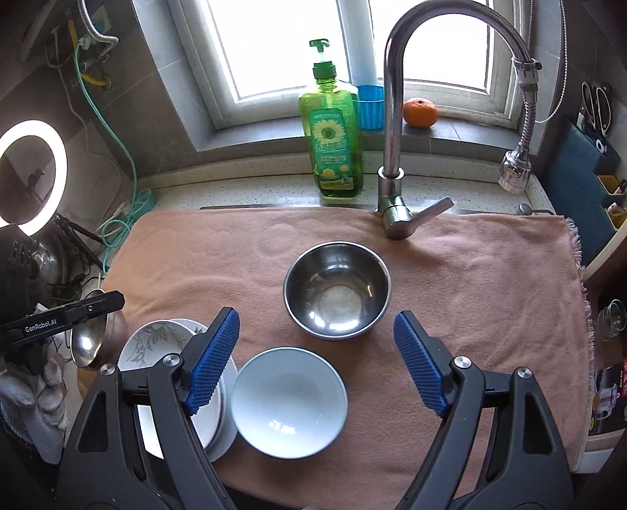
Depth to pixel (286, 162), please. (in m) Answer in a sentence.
The estimated depth of pixel (286, 162) from the camera is 0.493 m.
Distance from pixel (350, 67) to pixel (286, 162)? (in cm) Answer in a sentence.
The distance from pixel (286, 162) to pixel (350, 67) is 26.2 cm.
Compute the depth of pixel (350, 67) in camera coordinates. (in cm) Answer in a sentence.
From the lens, pixel (350, 67) is about 41.3 cm away.
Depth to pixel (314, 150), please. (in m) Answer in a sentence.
Relative to the camera, pixel (314, 150) sits at a depth of 0.368 m.
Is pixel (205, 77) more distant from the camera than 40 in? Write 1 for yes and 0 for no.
0
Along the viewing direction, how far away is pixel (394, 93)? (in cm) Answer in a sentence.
Measured from the camera, pixel (394, 93) is 21.3 cm away.
